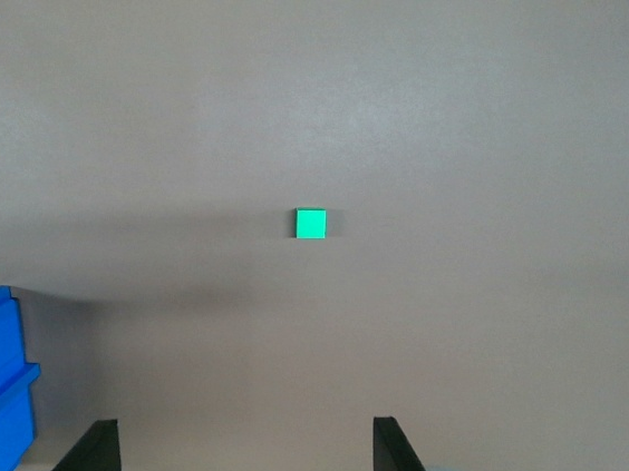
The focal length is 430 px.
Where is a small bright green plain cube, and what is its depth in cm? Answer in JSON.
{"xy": [311, 222], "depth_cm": 53.2}
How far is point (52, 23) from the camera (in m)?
0.504
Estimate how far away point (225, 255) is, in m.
0.572
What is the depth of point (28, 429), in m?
0.620
